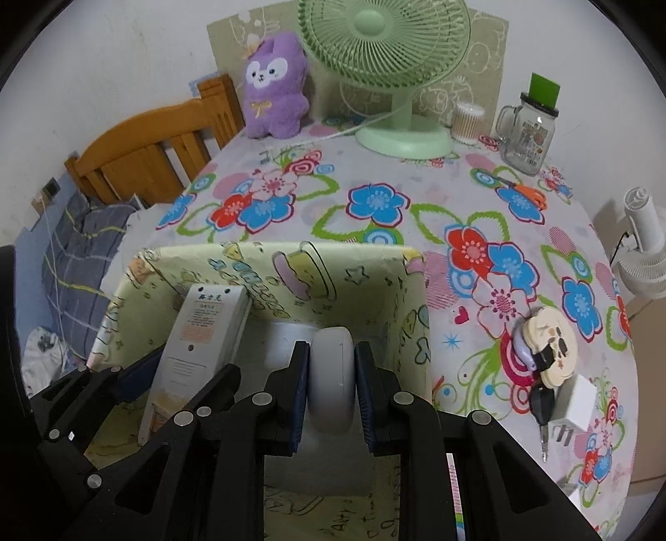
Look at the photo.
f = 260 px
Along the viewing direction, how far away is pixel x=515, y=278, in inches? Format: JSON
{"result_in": 8.7}
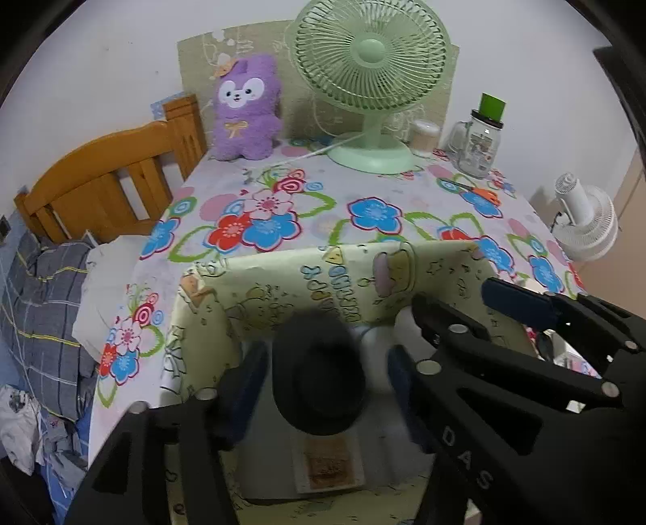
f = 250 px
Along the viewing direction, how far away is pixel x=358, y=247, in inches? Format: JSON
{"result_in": 5.6}
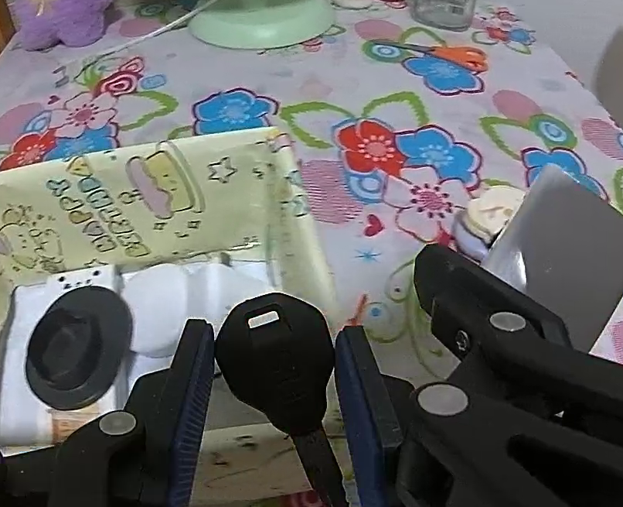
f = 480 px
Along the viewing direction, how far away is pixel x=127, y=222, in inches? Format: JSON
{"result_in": 9.6}
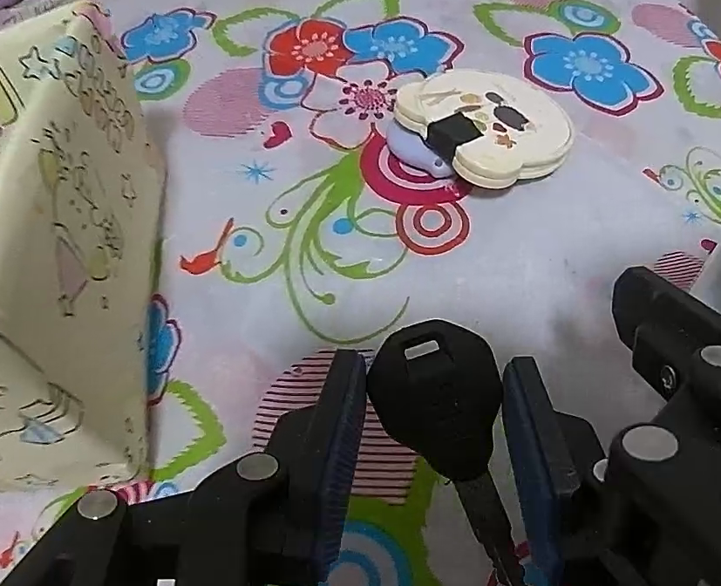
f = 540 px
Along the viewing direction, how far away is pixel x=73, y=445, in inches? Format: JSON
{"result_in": 5.1}
